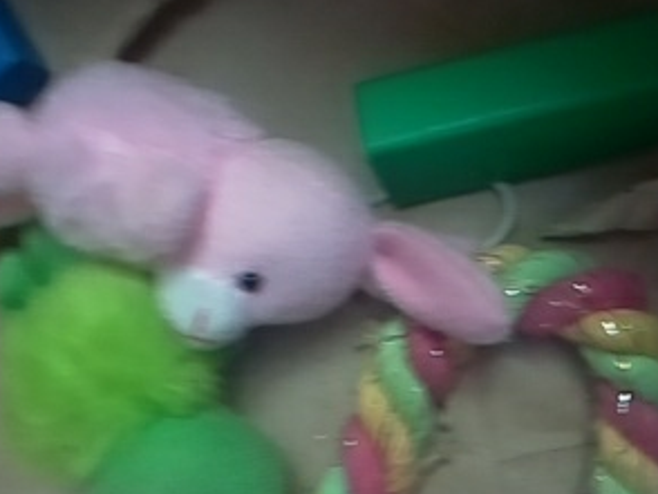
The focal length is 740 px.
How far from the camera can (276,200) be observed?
121 mm

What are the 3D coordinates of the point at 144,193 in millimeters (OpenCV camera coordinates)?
(-29, -8, 119)

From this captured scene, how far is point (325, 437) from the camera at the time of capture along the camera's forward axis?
15.4 centimetres

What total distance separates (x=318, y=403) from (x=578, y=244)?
0.062 m

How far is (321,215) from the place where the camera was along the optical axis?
12.2 centimetres

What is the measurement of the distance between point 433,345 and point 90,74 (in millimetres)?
75

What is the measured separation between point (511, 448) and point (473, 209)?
50 millimetres

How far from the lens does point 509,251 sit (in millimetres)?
133

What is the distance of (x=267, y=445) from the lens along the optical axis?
13.9 cm

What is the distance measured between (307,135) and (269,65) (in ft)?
0.055

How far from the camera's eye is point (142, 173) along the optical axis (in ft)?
0.392

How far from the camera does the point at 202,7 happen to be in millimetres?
160

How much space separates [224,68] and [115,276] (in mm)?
52

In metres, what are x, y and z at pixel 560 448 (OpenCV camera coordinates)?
(0.047, 0.041, 0.146)

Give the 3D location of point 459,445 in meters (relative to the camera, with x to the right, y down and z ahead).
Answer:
(0.027, 0.041, 0.148)

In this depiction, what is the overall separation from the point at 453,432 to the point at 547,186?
0.176 feet

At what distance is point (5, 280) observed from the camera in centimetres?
14.6

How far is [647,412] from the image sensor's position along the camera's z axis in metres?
0.126
